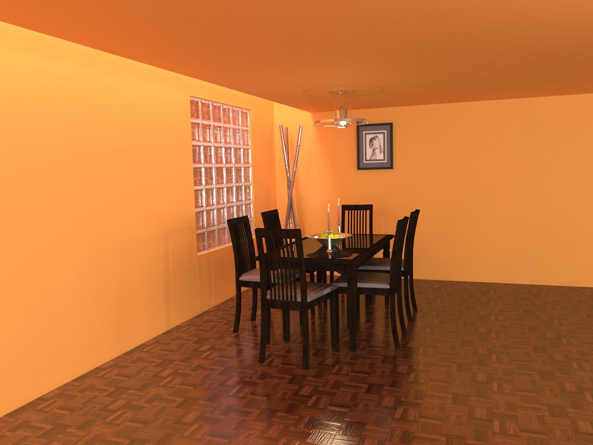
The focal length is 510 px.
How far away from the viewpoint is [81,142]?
2.90 m

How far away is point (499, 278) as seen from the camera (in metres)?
4.89

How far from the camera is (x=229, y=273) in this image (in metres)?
4.58

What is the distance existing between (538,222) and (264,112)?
2.85 meters

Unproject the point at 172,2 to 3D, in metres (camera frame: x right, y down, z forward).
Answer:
(-0.43, -0.76, 1.78)

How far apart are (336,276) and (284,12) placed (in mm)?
3770

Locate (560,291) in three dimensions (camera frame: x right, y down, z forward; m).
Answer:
(2.31, 0.61, 4.50)

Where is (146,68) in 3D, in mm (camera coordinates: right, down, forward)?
(-1006, -1037, 3450)

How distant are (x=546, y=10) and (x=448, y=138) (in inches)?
117

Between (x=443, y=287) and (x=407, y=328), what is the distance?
1.34 metres

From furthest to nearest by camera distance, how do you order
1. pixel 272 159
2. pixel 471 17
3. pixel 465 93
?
pixel 272 159 → pixel 465 93 → pixel 471 17

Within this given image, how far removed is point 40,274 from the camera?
264 cm

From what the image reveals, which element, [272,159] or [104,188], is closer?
[104,188]

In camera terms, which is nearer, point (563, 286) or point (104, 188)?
point (104, 188)

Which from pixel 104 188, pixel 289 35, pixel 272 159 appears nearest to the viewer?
pixel 289 35

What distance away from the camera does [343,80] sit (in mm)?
3448

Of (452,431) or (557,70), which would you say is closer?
(452,431)

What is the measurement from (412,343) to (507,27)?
194 cm

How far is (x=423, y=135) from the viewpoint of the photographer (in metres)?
5.00

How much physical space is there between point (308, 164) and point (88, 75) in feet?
9.25

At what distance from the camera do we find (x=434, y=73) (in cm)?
329

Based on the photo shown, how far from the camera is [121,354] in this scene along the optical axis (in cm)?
323

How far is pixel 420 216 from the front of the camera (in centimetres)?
508
